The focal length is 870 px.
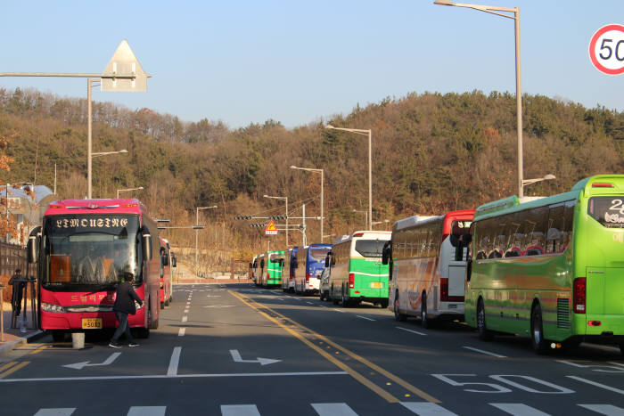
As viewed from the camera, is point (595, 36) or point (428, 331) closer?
point (595, 36)

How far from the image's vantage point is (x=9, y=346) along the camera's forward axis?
725 inches

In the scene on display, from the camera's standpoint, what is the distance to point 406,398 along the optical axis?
10.7 metres

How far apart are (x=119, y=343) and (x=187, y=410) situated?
34.9 feet

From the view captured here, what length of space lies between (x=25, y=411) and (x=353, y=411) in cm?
383

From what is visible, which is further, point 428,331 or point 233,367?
point 428,331

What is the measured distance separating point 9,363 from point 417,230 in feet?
48.5

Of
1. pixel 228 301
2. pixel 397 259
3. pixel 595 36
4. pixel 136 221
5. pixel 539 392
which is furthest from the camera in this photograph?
pixel 228 301

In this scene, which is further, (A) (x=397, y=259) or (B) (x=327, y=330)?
(A) (x=397, y=259)

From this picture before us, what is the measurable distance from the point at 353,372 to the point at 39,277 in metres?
9.37

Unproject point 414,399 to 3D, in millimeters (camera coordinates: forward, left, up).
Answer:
(10594, -1258, -2341)

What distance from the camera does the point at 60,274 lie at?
1991cm

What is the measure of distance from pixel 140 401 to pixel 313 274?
47.1 m

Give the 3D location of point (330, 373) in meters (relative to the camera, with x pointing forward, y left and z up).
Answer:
(13.48, -0.28, -2.58)

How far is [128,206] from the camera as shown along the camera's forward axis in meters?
20.9

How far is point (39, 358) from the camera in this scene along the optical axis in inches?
667

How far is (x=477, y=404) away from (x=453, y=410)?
0.56 m

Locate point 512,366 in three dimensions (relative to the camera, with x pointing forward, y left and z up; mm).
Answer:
(14781, -3410, -2704)

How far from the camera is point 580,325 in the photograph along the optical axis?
1504 centimetres

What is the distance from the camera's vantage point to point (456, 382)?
12.4 metres

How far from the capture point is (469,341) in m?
20.8

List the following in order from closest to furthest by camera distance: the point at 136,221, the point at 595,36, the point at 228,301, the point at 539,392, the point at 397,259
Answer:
the point at 539,392
the point at 595,36
the point at 136,221
the point at 397,259
the point at 228,301

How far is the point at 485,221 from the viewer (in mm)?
21625
